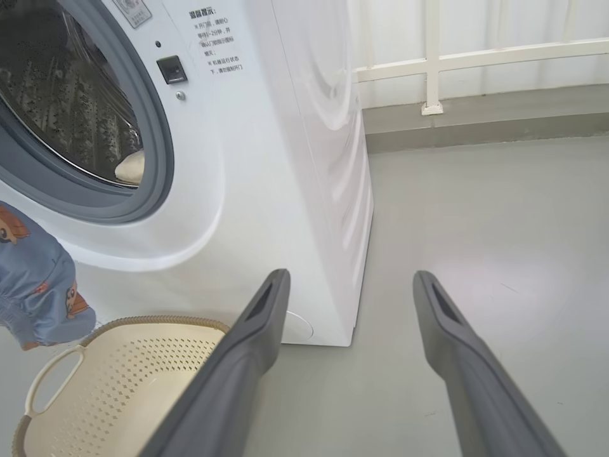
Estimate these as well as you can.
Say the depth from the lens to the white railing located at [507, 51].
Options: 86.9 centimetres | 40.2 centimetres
86.9 centimetres
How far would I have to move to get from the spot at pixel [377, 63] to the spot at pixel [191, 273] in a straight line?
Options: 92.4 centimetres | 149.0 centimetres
92.4 centimetres
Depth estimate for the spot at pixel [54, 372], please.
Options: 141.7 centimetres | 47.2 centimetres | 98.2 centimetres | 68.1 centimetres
47.2 centimetres
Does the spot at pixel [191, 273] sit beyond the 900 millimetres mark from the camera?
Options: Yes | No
No
